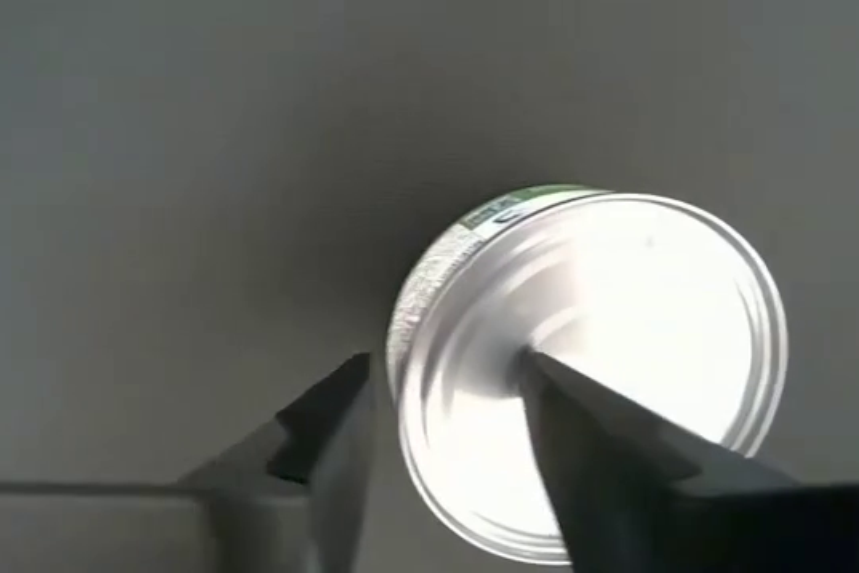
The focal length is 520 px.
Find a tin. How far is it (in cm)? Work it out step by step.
Pixel: (610, 279)
Endpoints: (403, 456), (753, 249)
Size in the image = sqrt((753 - 403)^2 + (456 - 249)^2) = 407 px
Real size: about 7.9 cm
Depth = focal length * real size / size in the image = 520 * 7.9 / 407 = 10.1 cm
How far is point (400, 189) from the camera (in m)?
0.12
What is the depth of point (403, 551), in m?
0.15
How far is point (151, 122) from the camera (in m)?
0.11
